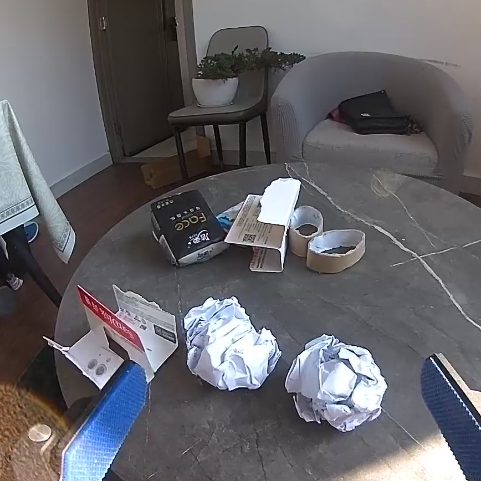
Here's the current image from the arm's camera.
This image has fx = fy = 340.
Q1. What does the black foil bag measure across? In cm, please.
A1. Somewhere near 5.8 centimeters.

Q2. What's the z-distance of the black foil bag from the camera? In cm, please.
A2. The depth is 30.3 centimeters.

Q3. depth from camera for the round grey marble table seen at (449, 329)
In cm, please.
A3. That's 23.0 centimeters.

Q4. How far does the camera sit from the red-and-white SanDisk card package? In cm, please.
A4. Looks like 20.4 centimeters.

